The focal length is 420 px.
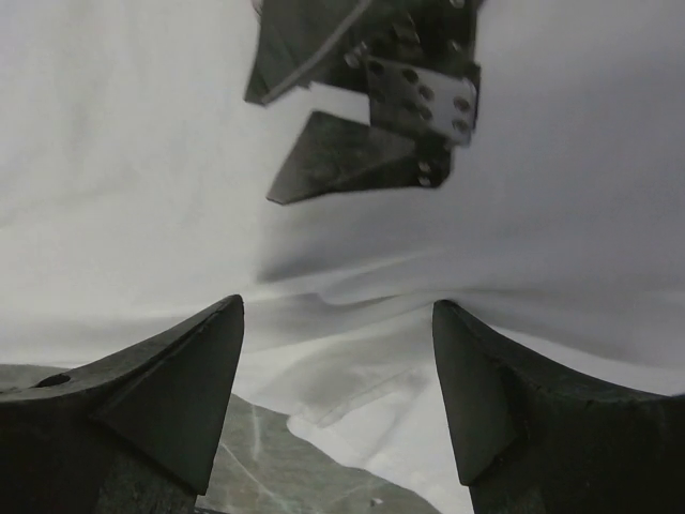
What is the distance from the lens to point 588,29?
0.091 meters

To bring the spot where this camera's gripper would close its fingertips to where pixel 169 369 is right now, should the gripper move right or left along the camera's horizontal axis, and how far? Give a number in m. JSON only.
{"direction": "left", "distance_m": 0.034}

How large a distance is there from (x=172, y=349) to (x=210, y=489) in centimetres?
29.8

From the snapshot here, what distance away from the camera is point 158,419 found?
8.5 centimetres

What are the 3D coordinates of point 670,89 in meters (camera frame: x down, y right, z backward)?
(-0.037, 0.072, -0.093)

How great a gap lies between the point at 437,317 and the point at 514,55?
0.080 m

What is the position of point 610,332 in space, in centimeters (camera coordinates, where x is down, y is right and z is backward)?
(2.6, 8.5, -13.7)

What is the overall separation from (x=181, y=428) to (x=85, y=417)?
1.46 inches

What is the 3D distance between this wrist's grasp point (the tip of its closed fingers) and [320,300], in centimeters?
1.6

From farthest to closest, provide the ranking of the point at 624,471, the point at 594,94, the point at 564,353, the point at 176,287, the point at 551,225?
the point at 176,287
the point at 564,353
the point at 551,225
the point at 594,94
the point at 624,471

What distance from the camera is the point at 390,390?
0.615 ft

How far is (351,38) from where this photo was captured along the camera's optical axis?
10.5 centimetres

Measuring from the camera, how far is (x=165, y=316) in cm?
19.8

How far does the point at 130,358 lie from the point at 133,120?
0.084 meters

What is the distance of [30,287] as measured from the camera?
0.216 metres

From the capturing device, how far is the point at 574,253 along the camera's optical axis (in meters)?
0.123

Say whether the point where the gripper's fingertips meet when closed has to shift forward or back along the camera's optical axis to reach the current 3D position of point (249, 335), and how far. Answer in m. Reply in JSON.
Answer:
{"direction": "forward", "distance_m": 0.038}

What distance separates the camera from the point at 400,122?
0.374 feet

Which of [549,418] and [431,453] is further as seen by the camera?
[431,453]

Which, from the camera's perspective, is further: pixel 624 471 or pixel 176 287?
pixel 176 287

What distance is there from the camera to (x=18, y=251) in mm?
198

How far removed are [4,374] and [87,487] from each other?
0.312m

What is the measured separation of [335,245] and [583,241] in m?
0.077

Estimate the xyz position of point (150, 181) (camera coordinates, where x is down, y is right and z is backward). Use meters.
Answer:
(-0.026, -0.072, -0.150)

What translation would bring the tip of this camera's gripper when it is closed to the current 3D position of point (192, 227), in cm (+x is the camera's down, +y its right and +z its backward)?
(-2.9, -5.5, -0.9)

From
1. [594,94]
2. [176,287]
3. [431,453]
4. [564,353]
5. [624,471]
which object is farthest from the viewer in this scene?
[431,453]
